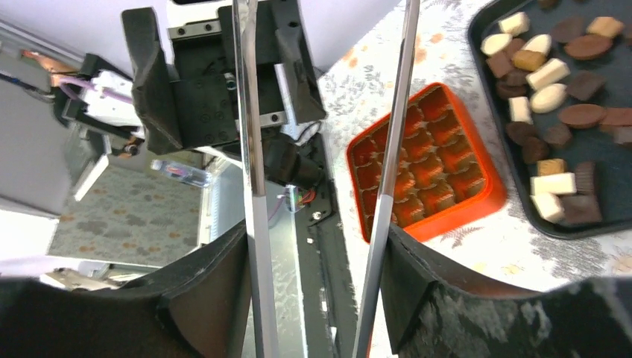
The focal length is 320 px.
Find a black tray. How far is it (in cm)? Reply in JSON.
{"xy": [593, 147], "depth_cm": 33.2}
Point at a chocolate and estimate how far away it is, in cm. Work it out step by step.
Location: (586, 83)
Edges: (575, 76), (595, 94)
Apparent size = sqrt((595 - 575)^2 + (94 - 76)^2) = 27 px
Real size: about 2.9 cm
Distance from the camera = focal length * real size / apparent size = 320 * 2.9 / 27 = 34.4 cm
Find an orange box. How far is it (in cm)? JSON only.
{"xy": [451, 192], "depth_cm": 39.5}
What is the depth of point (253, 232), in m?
0.115
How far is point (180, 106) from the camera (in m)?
0.229
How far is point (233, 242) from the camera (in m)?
0.108
